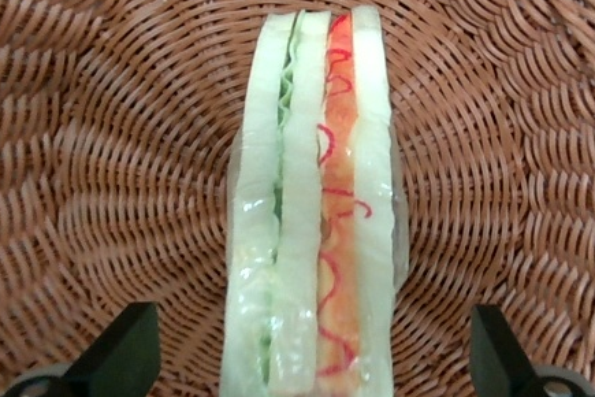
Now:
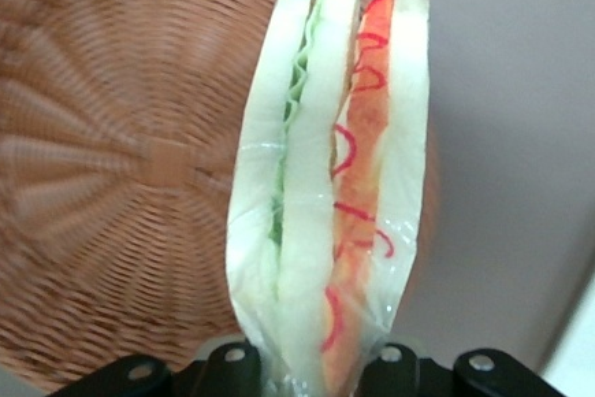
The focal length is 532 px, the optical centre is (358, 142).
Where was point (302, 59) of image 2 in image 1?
moved
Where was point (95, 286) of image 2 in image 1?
hidden
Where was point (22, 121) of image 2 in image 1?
[98, 109]
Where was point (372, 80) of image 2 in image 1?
moved
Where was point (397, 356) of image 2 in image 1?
on the gripper
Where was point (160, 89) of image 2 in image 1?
hidden
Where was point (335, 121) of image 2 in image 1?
moved
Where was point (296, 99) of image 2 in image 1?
moved
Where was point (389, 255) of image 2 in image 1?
moved
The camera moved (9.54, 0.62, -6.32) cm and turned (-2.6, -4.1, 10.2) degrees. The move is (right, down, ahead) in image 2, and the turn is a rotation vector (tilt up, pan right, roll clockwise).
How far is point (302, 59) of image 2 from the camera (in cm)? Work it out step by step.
In image 1: it moved, so can't triangulate
Estimated depth: about 14.5 cm
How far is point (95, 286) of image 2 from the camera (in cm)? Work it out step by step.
In image 1: hidden, so can't triangulate
Estimated depth: about 33.1 cm
